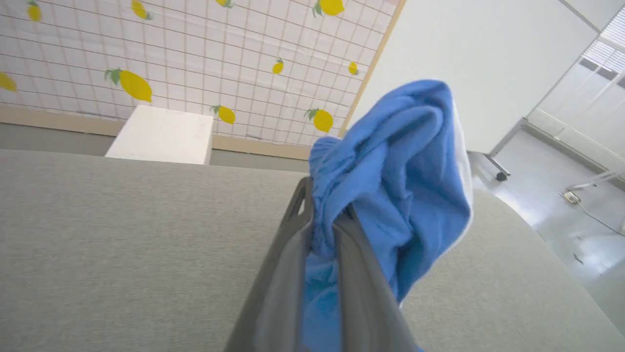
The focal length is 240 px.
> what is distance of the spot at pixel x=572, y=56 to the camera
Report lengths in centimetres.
110.6 cm
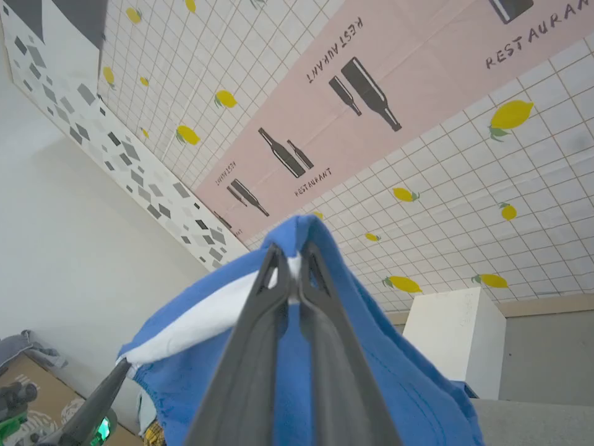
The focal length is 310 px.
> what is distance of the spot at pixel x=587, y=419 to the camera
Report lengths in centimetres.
34.9 cm
